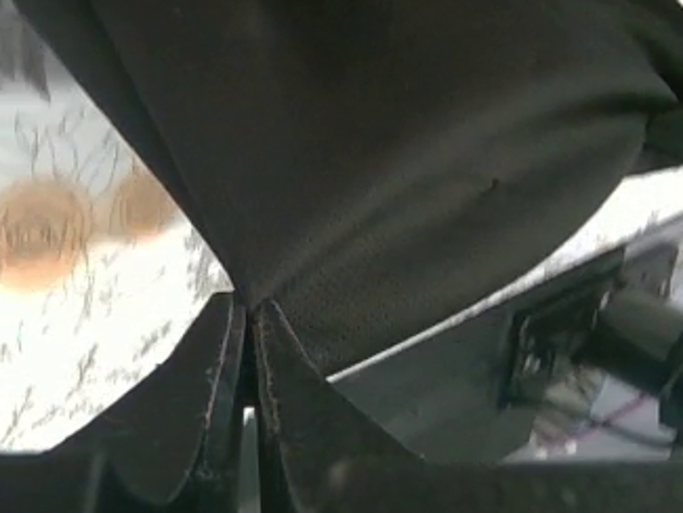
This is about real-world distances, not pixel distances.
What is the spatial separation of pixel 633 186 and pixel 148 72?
0.439m

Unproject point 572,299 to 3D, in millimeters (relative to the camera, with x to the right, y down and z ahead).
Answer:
(144, 26, 538)

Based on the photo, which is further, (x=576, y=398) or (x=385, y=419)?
(x=576, y=398)

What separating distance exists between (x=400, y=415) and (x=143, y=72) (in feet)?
1.025

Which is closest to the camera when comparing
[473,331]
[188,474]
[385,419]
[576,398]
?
[188,474]

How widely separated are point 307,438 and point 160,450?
0.015 meters

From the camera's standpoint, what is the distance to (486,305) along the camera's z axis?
478mm

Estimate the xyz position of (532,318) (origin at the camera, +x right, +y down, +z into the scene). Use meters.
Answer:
(0.113, 0.036, 0.511)

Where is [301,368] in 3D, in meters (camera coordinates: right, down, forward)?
(-0.005, 0.014, 0.107)

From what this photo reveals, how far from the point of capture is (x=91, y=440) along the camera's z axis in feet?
0.266

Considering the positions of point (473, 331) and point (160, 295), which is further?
point (473, 331)

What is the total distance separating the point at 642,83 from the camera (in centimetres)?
26.6

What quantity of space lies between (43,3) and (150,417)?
0.482 feet

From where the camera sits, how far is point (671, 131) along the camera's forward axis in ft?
0.935

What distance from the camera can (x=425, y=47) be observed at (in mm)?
233

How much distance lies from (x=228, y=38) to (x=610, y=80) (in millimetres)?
124

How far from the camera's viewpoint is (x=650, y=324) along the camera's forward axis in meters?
0.543

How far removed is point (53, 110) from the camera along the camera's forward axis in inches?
9.61

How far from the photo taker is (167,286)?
30.4cm

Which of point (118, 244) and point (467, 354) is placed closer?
point (118, 244)

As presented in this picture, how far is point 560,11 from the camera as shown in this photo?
25.8 centimetres

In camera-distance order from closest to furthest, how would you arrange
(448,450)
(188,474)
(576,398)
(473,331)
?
(188,474) < (473,331) < (448,450) < (576,398)

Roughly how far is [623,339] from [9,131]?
0.425 meters
